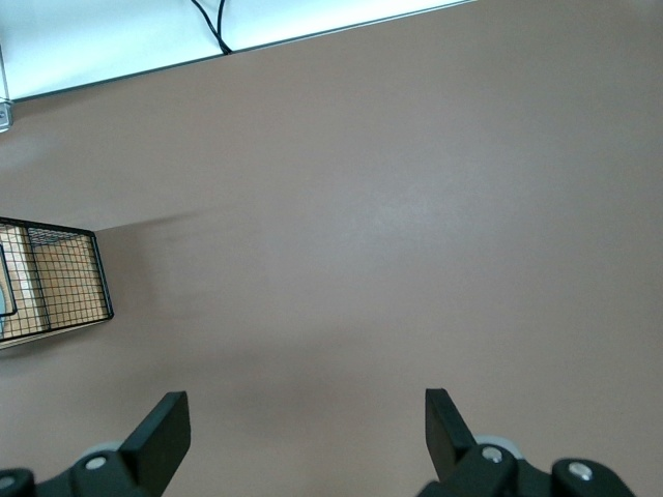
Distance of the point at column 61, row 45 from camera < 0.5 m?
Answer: no
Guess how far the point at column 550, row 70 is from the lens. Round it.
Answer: 0.66 m
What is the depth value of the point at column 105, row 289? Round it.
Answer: 0.68 m
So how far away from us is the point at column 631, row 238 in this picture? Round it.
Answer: 0.65 m
